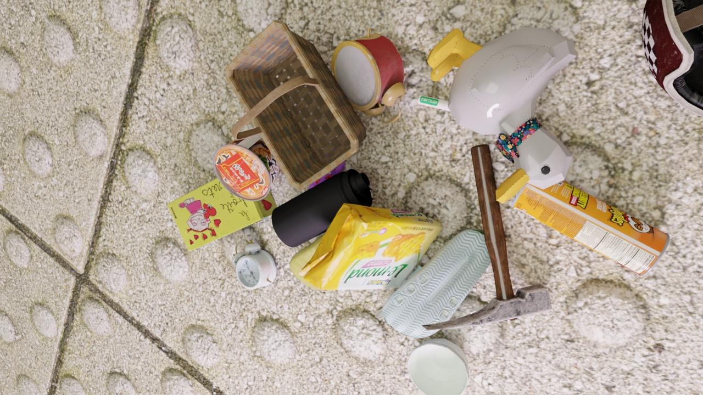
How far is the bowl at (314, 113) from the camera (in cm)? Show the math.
Edge pixels: (296, 88), (333, 147)
True size parallel to the image plane ≈ 13.0 cm
Size in the image = √((333 - 296)² + (147 - 88)²) = 70 px
Focal length ≈ 500 px
Depth = focal length · true size / size in the image = 500 · 13.0 / 70 = 92.9 cm
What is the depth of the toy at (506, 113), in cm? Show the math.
Edge pixels: (504, 34), (503, 202)
True size parallel to the image plane ≈ 25.1 cm
Size in the image = √((504 - 503)² + (202 - 34)²) = 168 px
Depth = focal length · true size / size in the image = 500 · 25.1 / 168 = 74.7 cm
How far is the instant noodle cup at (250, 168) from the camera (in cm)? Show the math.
Edge pixels: (226, 144), (261, 200)
True size parallel to the image plane ≈ 12.8 cm
Size in the image = √((261 - 226)² + (200 - 144)²) = 66 px
Depth = focal length · true size / size in the image = 500 · 12.8 / 66 = 97.0 cm
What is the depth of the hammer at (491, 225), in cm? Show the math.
Edge pixels: (486, 144), (436, 329)
True size parallel to the image plane ≈ 32.2 cm
Size in the image = √((486 - 436)² + (329 - 144)²) = 192 px
Depth = focal length · true size / size in the image = 500 · 32.2 / 192 = 83.9 cm
